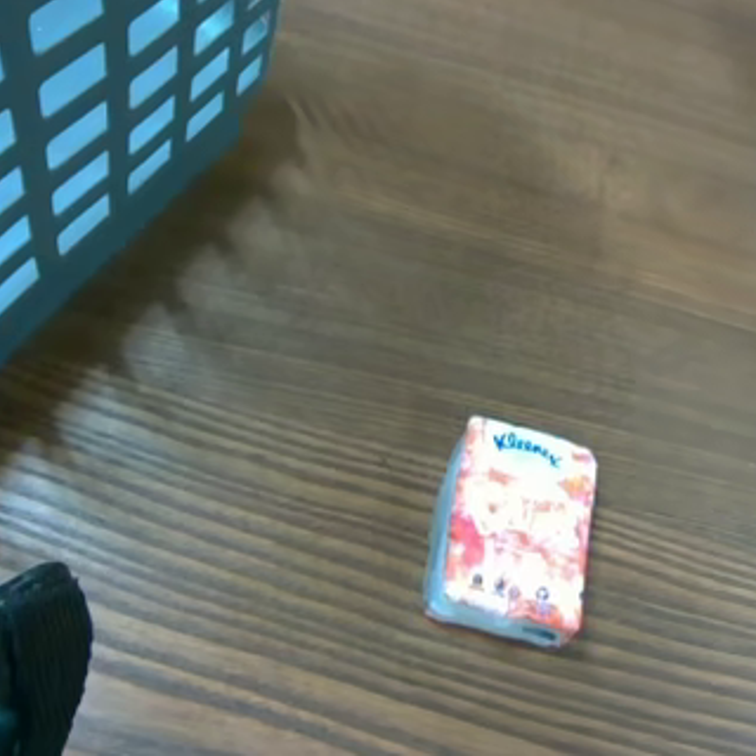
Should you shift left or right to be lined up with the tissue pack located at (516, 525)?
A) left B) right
B) right
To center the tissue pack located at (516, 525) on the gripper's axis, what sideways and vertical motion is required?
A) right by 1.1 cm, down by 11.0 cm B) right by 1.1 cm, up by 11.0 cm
A) right by 1.1 cm, down by 11.0 cm
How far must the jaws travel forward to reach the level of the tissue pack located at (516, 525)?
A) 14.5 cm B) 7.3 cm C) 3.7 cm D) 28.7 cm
A) 14.5 cm
